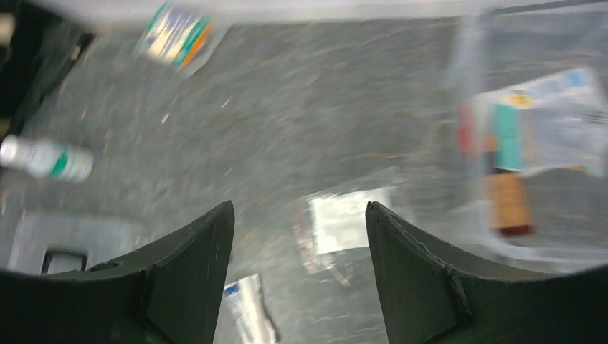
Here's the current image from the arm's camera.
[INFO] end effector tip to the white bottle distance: 43 cm
